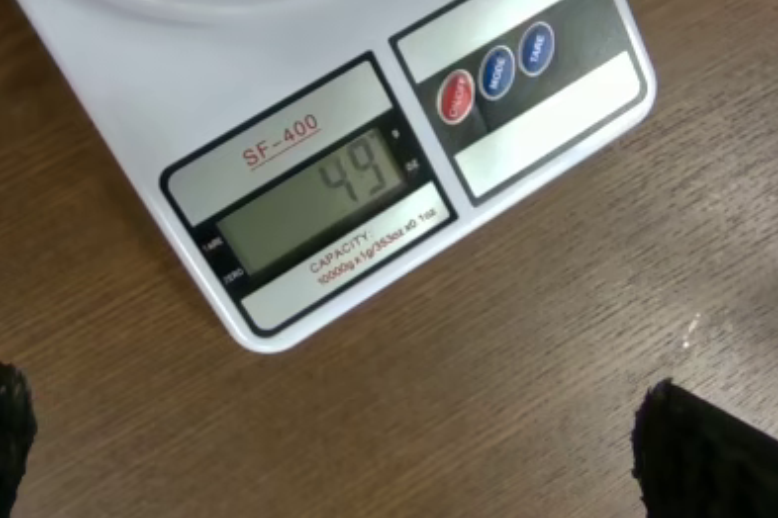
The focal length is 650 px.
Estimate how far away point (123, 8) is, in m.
0.160
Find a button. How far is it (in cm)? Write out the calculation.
Location: (497, 72)
Edges: (497, 46), (497, 99)
Size in the image = 99 - 46 = 53 px
True size ≈ 1.5 cm
Distance = focal length · true size / size in the image = 650 · 1.5 / 53 = 18.4 cm
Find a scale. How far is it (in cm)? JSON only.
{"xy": [303, 48], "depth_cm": 17.3}
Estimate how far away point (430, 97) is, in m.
0.184
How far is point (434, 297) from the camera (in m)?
0.206
